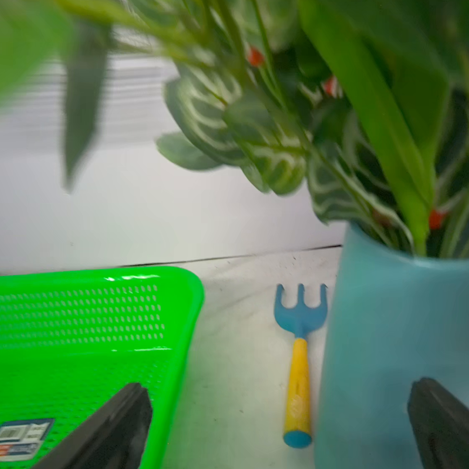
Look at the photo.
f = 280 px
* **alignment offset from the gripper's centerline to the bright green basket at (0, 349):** 34.5 cm left; 18.4 cm down
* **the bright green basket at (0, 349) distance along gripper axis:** 18.9 cm
